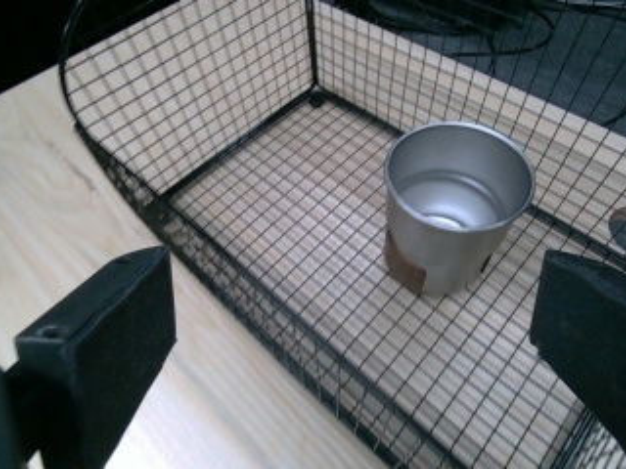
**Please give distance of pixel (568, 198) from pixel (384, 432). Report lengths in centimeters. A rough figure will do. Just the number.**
22

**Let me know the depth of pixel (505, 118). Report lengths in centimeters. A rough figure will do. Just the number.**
36

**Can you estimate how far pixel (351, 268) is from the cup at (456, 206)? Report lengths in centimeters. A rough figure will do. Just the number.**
8

